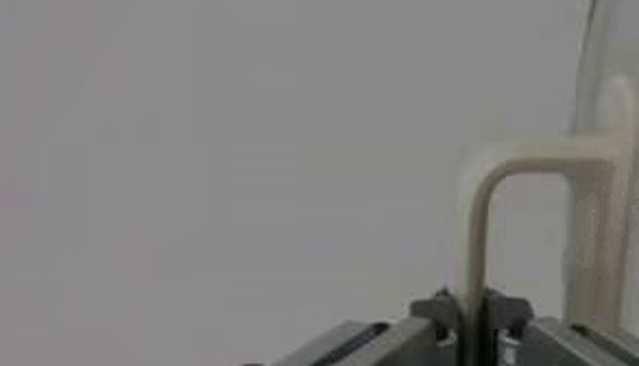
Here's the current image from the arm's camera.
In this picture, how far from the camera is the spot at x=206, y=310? 23.0 inches
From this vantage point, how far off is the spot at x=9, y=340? 24.2 inches
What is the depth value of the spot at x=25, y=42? 21.8 inches
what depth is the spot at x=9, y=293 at 23.8 inches
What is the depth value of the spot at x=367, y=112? 20.6 inches
